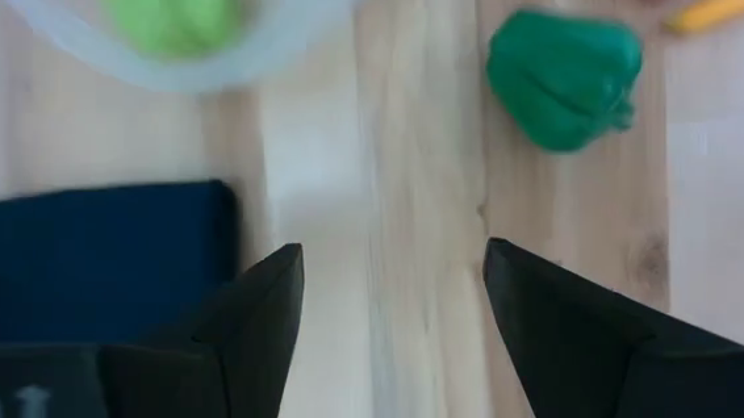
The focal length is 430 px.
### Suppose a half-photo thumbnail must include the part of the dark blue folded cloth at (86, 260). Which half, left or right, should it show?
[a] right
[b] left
[b] left

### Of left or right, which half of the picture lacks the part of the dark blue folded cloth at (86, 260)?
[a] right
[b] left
[a] right

